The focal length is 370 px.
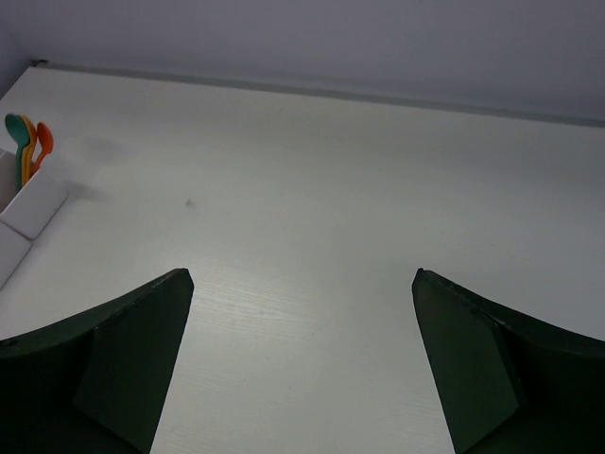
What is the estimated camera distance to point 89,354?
8.0 cm

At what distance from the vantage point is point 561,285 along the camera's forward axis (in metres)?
0.457

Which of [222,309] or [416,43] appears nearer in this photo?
[222,309]

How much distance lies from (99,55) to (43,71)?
0.134 metres

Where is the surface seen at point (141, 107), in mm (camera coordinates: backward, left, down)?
(-686, 292, -219)

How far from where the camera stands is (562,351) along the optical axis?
0.065m

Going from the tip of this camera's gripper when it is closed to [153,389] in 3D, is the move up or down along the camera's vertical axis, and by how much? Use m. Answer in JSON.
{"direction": "down", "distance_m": 0.030}

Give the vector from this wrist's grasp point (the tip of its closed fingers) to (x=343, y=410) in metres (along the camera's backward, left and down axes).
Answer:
(-0.261, -0.049, 0.185)

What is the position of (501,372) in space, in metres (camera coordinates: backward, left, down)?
(-0.081, -0.045, 0.032)

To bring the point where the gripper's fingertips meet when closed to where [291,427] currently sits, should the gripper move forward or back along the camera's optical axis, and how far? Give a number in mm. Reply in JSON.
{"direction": "forward", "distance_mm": 257}

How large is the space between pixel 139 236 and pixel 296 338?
27.7 centimetres

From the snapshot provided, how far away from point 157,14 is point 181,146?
0.232m

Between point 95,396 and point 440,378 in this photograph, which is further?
point 440,378

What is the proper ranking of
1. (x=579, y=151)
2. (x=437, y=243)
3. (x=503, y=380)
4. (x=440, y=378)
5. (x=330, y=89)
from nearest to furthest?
(x=503, y=380) → (x=440, y=378) → (x=437, y=243) → (x=579, y=151) → (x=330, y=89)

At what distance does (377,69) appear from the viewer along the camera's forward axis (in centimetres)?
62.0

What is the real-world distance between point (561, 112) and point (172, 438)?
0.733 meters

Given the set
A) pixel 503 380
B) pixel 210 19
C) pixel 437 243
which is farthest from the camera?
pixel 210 19

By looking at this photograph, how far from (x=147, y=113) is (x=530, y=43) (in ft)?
2.052

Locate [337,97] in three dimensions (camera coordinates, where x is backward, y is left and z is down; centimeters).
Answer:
(-65.8, -6.7, -22.6)

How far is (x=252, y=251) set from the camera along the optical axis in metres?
0.518

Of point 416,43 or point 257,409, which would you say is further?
point 416,43

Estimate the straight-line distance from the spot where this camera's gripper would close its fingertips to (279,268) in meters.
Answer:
0.356

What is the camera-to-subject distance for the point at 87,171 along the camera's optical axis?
2.031 ft

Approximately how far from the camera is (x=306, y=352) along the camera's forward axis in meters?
0.445

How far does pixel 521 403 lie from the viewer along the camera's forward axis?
74 millimetres

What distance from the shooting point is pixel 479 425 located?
0.302 ft

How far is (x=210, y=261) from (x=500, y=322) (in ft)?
1.515
